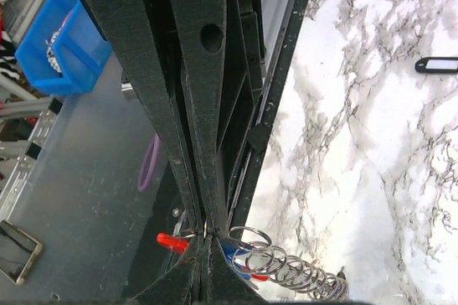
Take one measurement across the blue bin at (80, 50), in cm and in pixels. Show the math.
Physical span ≈ 18.5 cm
Edge pixels: (30, 28), (102, 70)
Apparent span = √((102 − 30)² + (70 − 28)²) = 83 px
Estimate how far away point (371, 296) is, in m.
0.306
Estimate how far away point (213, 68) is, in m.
0.120
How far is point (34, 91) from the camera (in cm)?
194.6
